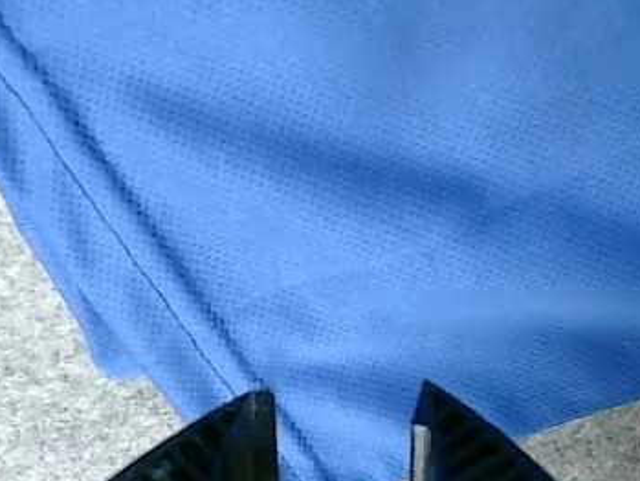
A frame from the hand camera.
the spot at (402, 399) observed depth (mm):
195
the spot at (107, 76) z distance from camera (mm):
155
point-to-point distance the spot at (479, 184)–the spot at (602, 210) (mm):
26
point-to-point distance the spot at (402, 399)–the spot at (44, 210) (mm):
91
